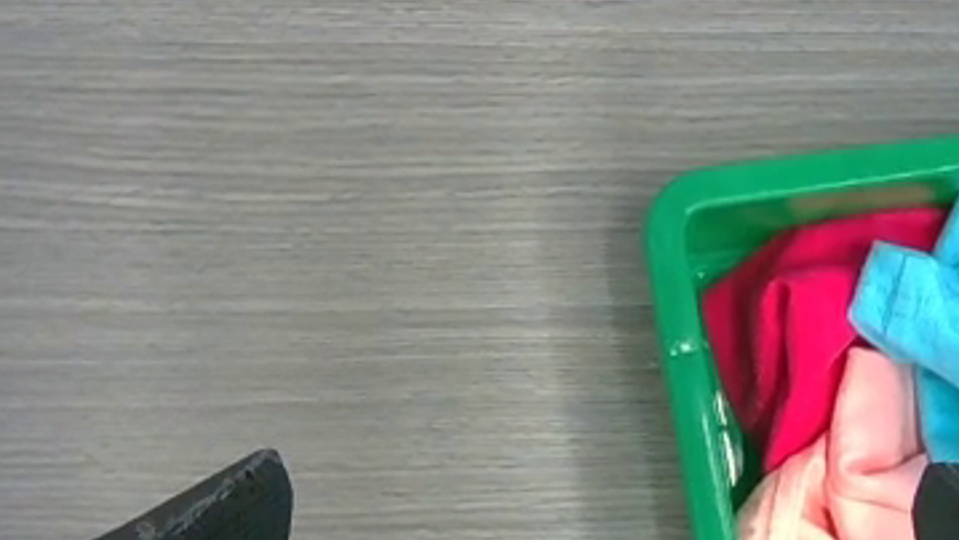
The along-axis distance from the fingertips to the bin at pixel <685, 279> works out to 0.121 metres.
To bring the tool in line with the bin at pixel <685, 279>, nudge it right.
